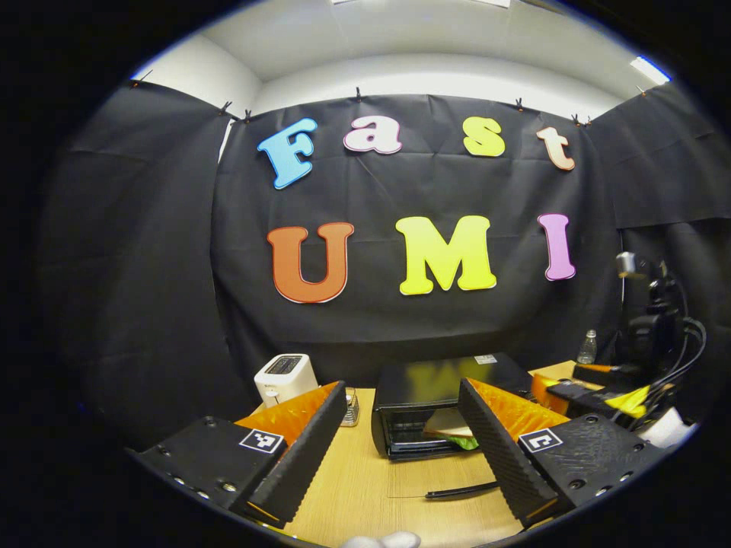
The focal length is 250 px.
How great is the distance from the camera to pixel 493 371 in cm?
41.8

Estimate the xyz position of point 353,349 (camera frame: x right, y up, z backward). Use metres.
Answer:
(-0.045, -0.280, -0.762)

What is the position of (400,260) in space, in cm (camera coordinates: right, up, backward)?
(11.3, 4.9, -77.4)

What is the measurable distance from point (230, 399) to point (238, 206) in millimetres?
842

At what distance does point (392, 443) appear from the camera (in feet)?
1.26

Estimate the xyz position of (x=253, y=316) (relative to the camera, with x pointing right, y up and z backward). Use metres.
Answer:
(-0.410, -0.166, -0.799)

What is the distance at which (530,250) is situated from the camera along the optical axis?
2.330ft

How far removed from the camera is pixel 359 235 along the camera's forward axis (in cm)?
80.0

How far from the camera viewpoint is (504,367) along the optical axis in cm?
42.4

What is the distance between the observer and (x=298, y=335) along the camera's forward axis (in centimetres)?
78.5

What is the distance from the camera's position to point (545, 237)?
0.70 m

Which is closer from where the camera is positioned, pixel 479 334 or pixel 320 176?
pixel 479 334

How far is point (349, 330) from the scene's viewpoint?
765 millimetres

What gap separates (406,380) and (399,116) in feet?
3.48

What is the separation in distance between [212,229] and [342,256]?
0.54 meters

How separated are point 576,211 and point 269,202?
1.21 meters

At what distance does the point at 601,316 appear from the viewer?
650 millimetres

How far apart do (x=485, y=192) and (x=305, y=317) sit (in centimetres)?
80.9

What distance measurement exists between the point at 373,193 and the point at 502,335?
722mm
